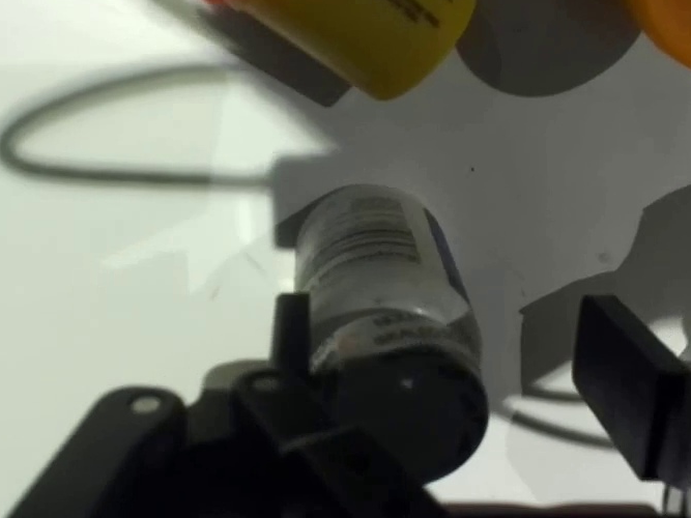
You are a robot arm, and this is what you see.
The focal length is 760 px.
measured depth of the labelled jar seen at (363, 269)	18.7 cm
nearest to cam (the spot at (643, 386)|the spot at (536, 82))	the spot at (643, 386)
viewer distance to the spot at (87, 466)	10.0 cm
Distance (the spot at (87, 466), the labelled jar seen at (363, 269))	9.8 cm
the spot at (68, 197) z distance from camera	23.1 cm
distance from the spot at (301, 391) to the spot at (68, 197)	14.0 cm
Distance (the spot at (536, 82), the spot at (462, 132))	2.5 cm
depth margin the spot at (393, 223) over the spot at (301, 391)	8.8 cm
